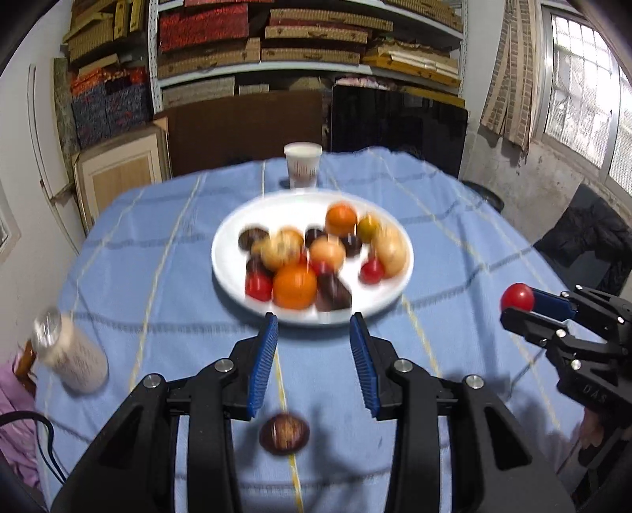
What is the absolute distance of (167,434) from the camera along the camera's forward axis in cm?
4.7

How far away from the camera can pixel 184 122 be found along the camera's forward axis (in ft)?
3.173

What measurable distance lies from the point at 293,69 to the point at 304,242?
48.38 inches

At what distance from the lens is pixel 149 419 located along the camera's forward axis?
0.044 metres

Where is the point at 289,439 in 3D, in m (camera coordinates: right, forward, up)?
(-0.020, 0.145, -0.138)

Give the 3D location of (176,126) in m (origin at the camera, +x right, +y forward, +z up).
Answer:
(-0.703, 0.963, 0.666)

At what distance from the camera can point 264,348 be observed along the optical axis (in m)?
0.088

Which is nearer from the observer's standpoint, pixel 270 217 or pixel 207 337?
pixel 207 337

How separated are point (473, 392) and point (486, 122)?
5.718 feet

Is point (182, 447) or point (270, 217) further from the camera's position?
point (270, 217)

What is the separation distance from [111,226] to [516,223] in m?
1.894

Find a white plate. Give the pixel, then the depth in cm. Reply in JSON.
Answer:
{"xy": [229, 272], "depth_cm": 26.7}

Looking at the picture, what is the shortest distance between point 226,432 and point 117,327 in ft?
0.922

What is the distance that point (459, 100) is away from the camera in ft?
3.883

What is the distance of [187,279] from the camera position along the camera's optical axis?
0.946 feet

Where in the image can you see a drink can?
[71,361]

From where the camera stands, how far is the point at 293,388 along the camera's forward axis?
198 mm

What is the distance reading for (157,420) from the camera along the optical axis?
0.045 m

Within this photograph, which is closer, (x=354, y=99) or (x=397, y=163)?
(x=397, y=163)
